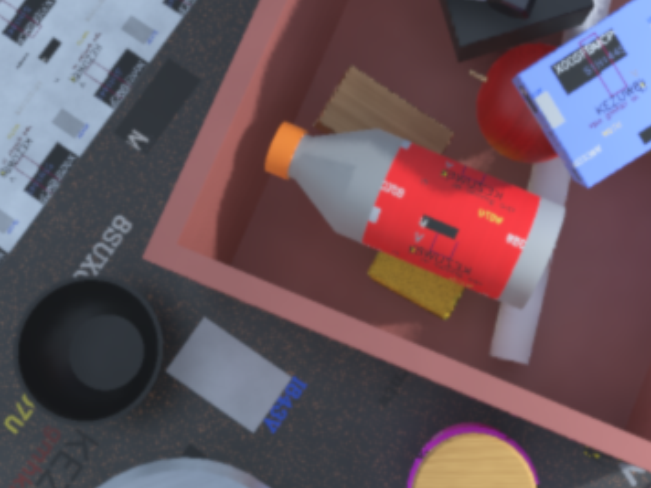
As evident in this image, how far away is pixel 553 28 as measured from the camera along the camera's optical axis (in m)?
0.60

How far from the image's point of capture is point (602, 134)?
47.6cm

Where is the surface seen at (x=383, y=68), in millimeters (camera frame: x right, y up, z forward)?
(39, 116, 654)

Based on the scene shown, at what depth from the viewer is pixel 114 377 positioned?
64.5 cm

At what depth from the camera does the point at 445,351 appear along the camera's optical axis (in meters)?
0.62

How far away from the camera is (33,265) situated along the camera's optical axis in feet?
2.19

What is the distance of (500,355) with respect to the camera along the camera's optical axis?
23.30 inches

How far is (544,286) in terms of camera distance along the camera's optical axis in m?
0.60

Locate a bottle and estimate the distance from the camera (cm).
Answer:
[423, 209], 52.6 cm

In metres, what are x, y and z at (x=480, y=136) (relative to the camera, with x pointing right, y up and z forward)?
(0.101, 0.071, 0.639)

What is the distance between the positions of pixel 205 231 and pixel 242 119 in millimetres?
67

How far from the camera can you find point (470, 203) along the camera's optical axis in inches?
20.69
